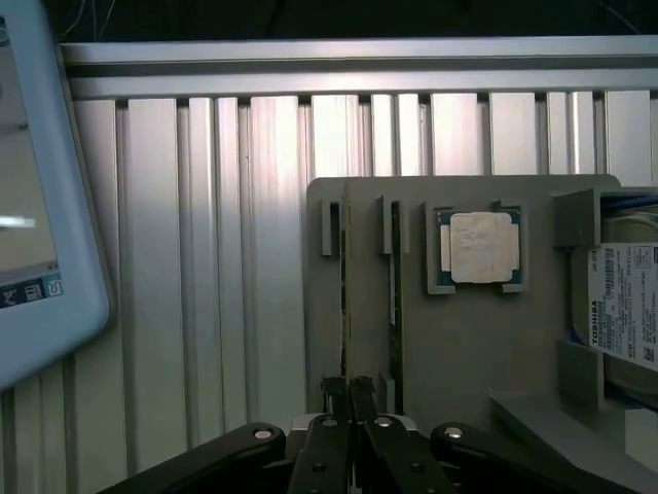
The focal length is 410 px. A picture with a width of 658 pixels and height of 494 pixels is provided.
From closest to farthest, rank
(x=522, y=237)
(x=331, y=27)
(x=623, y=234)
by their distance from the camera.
(x=623, y=234) < (x=522, y=237) < (x=331, y=27)

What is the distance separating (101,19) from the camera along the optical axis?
3.600ft

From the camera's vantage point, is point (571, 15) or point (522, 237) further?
point (571, 15)

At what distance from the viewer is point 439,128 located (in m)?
0.27

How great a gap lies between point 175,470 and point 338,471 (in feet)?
0.11

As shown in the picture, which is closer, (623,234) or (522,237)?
(623,234)

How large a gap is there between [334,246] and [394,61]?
132mm

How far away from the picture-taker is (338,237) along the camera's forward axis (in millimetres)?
245

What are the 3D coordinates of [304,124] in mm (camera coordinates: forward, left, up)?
(272, 15, 86)

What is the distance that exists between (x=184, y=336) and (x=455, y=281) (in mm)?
176

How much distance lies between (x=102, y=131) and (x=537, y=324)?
1.018 ft

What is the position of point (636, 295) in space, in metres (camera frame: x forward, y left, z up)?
(0.203, -0.156, -0.022)

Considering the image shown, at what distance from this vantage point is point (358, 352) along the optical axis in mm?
257

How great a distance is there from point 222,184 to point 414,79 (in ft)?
0.48

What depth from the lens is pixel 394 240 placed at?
9.45 inches

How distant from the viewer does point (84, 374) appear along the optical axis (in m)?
0.26

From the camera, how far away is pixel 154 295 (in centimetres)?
26.2

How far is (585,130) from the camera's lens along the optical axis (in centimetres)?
27.2

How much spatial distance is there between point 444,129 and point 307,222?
11.1cm

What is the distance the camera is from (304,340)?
264 mm

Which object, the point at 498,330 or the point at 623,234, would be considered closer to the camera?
the point at 623,234

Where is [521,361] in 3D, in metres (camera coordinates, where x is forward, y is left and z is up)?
(0.261, -0.126, -0.071)

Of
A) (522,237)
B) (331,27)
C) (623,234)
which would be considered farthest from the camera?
(331,27)
